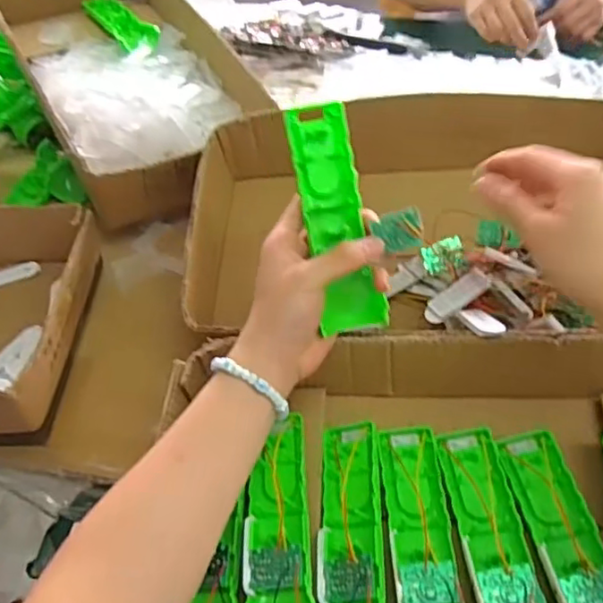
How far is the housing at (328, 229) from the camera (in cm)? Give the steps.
Edges: (317, 106), (356, 331)
Actual span ≈ 16.3 cm
Span in the image = √((356 - 317)² + (331 - 106)²) = 228 px
Focal length ≈ 620 px
Depth = focal length · actual span / span in the image = 620 · 16.3 / 228 = 44.3 cm
